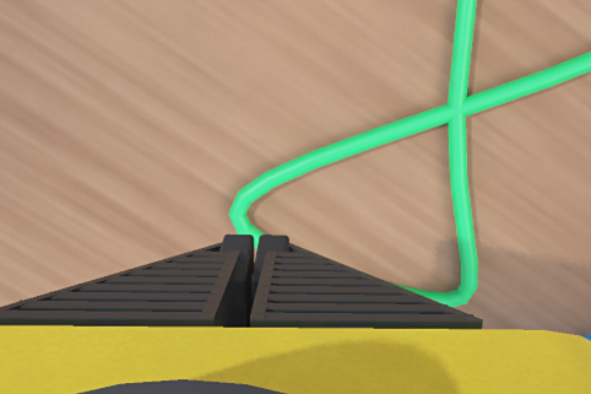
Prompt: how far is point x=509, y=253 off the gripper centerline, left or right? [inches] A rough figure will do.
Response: 3 inches right

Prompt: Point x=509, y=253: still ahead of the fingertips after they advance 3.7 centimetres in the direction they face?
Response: Yes

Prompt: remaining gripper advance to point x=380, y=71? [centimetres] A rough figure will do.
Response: 9 centimetres

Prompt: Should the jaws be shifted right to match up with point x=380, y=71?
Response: Yes

